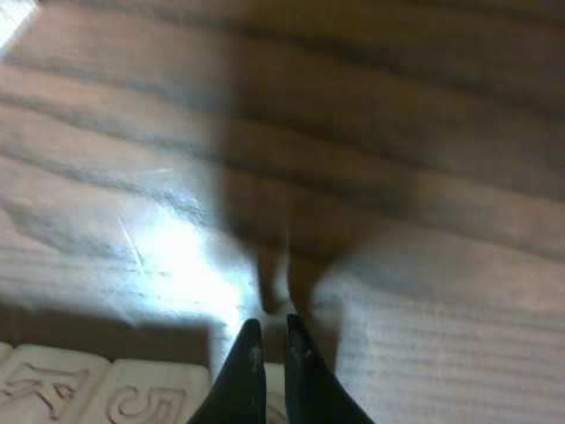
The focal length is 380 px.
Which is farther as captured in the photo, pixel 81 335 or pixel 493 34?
pixel 81 335

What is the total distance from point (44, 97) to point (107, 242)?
0.039m

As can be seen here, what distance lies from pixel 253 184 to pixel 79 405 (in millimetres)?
73

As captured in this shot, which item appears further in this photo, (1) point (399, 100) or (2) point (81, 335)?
(2) point (81, 335)

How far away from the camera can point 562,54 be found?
82mm

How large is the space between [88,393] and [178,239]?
0.048 m

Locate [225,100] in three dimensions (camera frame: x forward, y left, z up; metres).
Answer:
(0.086, 0.013, 0.025)

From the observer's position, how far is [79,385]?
10.2 centimetres

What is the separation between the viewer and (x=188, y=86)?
85mm

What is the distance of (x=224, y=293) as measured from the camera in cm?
10.5

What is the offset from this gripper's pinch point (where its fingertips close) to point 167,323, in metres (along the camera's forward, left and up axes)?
(0.014, 0.028, 0.002)

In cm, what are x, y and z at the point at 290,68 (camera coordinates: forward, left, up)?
(8.4, -0.2, 3.1)

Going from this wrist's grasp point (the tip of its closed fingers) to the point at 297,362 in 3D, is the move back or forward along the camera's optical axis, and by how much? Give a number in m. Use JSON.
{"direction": "back", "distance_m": 0.024}

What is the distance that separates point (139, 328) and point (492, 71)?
11.1cm

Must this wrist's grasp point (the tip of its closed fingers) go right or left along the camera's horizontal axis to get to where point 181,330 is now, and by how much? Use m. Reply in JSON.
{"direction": "left", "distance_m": 0.024}

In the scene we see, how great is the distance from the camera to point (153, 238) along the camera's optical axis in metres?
0.099

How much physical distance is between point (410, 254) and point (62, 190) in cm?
9.1

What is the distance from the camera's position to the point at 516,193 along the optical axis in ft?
0.306

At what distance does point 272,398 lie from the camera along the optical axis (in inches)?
4.63

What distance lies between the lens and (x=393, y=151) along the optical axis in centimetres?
9.0

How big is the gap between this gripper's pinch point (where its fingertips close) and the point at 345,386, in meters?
0.037

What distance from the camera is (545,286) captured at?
0.102 meters

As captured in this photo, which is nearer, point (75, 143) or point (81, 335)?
point (75, 143)

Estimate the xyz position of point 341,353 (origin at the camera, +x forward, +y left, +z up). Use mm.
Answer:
(112, -17, -41)

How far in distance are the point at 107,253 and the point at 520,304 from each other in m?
0.112
